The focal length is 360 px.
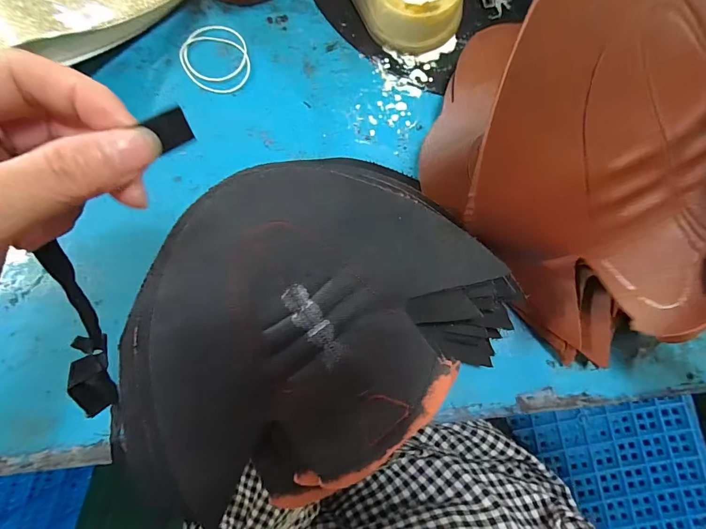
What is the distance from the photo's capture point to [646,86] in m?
0.15

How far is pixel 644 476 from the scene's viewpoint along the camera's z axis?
2.119ft

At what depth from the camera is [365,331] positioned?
20.8 cm

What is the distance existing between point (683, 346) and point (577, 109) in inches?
9.50

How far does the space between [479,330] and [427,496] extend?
156mm

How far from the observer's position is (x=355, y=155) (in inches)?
11.78

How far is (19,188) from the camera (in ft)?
0.36

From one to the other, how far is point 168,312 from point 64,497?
40.56 inches

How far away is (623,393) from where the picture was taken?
27.2 centimetres

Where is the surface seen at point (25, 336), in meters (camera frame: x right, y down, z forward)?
(-0.274, 0.061, 0.304)

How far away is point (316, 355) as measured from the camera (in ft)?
0.66

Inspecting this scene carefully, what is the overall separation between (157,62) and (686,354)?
0.48m

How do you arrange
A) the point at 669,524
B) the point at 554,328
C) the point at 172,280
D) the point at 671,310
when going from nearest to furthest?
the point at 671,310
the point at 172,280
the point at 554,328
the point at 669,524

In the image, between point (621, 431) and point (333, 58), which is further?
point (621, 431)

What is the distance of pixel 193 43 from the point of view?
1.008 ft

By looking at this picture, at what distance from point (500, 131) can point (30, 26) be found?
326 millimetres

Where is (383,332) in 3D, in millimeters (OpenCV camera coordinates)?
(18, 39, 208)

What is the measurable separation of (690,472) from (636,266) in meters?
0.74

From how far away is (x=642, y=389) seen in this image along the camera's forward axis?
0.28m

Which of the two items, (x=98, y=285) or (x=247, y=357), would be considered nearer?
(x=247, y=357)

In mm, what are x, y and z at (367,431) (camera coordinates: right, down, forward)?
(8, 89, 194)

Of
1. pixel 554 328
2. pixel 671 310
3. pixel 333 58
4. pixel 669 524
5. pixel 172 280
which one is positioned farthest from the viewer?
pixel 669 524

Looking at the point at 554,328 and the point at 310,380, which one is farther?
the point at 554,328
